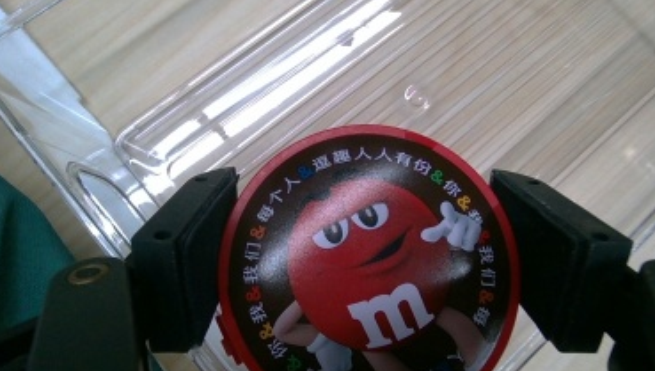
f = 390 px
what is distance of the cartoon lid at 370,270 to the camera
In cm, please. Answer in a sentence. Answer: The range from the camera to the cartoon lid at 370,270 is 6.9 centimeters.
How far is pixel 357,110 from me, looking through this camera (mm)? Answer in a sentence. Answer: Pixel 357,110 is at a depth of 190 millimeters.
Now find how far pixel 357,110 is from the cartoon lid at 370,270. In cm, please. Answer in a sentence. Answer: Between the cartoon lid at 370,270 and pixel 357,110, the distance is 13.1 centimeters.
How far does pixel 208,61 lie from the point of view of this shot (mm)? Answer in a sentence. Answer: Measured from the camera, pixel 208,61 is 192 millimeters away.
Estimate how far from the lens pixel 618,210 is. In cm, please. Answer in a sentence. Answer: Pixel 618,210 has a depth from the camera of 18.8 centimeters.
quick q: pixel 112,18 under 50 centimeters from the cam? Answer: Yes.
